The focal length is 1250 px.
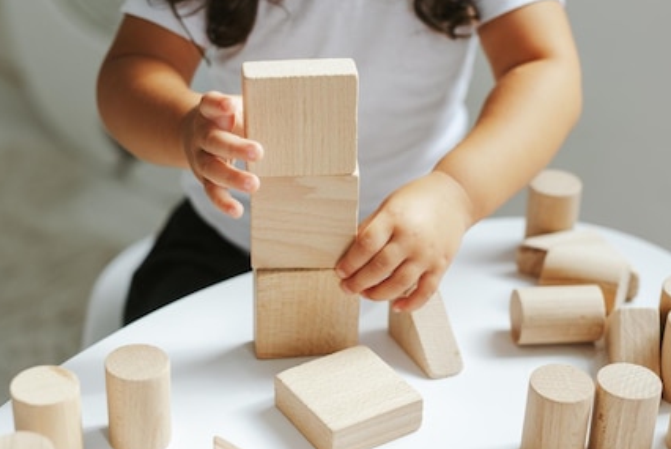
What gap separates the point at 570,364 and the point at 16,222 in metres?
1.05

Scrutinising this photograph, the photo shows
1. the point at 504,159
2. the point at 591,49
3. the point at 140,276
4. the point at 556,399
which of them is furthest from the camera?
the point at 591,49

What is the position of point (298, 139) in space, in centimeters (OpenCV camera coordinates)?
(-2, -4, 66)

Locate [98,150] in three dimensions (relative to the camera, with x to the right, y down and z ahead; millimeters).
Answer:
(-325, -101, 1712)

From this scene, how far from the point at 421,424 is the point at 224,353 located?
0.13 m

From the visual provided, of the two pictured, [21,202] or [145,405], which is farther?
[21,202]

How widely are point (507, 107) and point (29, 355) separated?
2.44 feet

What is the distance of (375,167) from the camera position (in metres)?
1.02

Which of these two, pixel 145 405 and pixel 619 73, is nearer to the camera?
pixel 145 405

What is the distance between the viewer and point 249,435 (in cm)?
66

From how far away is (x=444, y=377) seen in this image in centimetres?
71

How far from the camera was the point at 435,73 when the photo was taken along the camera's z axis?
3.28ft

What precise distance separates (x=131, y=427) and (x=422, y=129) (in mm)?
465

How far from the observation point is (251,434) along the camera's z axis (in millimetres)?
666

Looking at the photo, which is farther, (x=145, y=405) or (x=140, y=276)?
(x=140, y=276)

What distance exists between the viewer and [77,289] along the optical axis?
1.50 metres

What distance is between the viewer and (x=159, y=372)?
0.64 metres

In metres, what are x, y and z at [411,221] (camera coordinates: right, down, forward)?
(0.04, 0.00, 0.73)

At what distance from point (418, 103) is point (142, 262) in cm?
26

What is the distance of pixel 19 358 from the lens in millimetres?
1391

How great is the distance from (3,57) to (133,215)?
1.50 ft

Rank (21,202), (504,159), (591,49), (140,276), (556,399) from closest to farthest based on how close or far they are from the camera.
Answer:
(556,399) → (504,159) → (140,276) → (591,49) → (21,202)

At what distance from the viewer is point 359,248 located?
697mm
